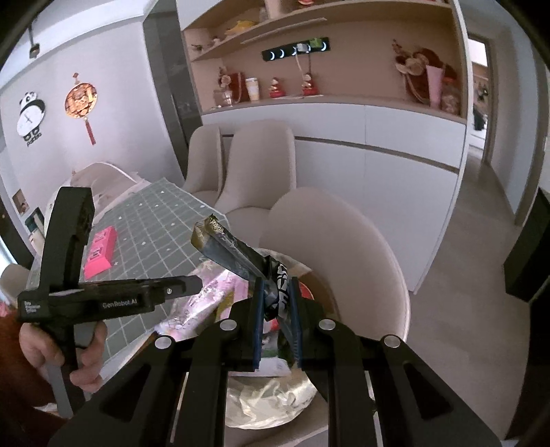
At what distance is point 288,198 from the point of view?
0.372m

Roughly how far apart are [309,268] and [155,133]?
2367 millimetres

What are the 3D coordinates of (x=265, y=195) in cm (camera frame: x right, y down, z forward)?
(-4.8, -17.5, 103.0)

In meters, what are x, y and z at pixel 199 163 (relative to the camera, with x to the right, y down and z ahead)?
(-0.505, -0.451, 1.297)

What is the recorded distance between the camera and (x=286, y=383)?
0.599ft

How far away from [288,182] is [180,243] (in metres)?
0.579

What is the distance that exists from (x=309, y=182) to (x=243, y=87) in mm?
940

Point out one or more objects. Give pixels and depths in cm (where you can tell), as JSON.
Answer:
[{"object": "cloth", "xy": [155, 220], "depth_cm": 56.3}, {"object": "pink wrapper", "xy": [210, 296]}, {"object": "pink packet", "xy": [100, 253], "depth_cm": 42.2}, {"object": "bin", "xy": [275, 402], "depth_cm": 17.3}]

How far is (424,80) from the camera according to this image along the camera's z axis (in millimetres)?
585

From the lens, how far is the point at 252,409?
17.0cm

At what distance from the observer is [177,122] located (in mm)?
1690

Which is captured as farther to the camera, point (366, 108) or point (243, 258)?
point (366, 108)

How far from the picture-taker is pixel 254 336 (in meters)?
0.070

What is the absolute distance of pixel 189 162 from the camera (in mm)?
1363

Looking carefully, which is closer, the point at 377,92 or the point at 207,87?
the point at 377,92

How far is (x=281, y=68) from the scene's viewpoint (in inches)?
41.21

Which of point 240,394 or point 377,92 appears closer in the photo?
point 240,394
